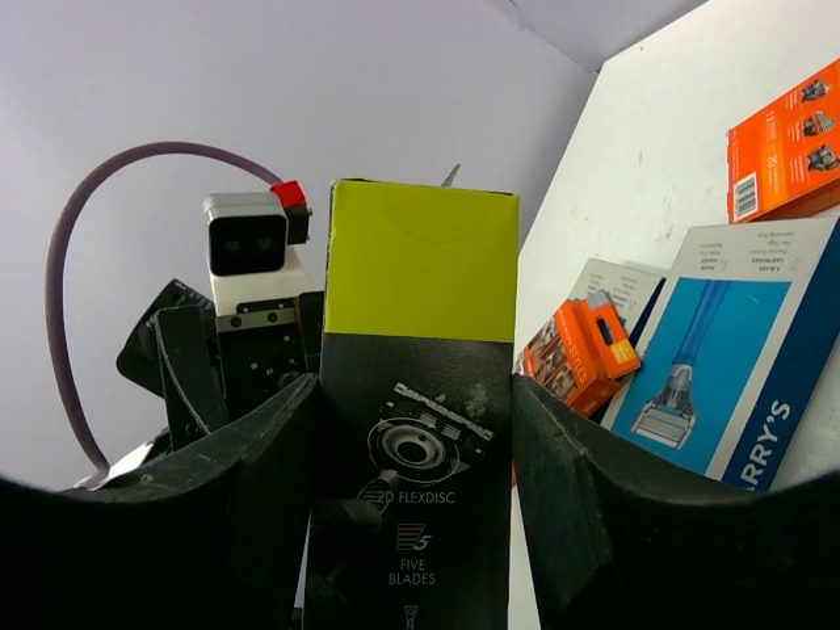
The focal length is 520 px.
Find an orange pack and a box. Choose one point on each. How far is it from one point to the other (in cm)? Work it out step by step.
Orange pack: at (582, 351), depth ≈ 39.8 cm
Box: at (739, 335), depth ≈ 30.7 cm
Offset in the image plane ≈ 6.8 cm
Depth offset = 39.8 - 30.7 = 9.1 cm
Straight-line distance = √(offset in the image plane² + depth offset²) = √(6.8² + 9.1²) = 11.4 cm
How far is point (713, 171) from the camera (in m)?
0.436
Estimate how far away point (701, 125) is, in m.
0.475
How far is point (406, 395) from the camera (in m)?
0.129
